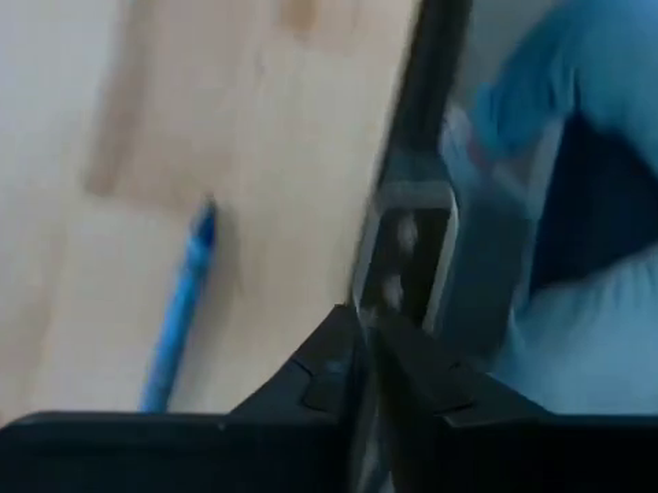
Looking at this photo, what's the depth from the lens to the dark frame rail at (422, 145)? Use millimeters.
~172 mm
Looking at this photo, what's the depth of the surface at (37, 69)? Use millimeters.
~131 mm
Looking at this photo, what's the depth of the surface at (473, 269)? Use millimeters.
~118 mm
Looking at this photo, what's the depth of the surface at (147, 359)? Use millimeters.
~145 mm
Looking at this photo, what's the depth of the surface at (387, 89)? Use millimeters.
~167 mm
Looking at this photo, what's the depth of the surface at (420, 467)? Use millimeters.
~67 mm
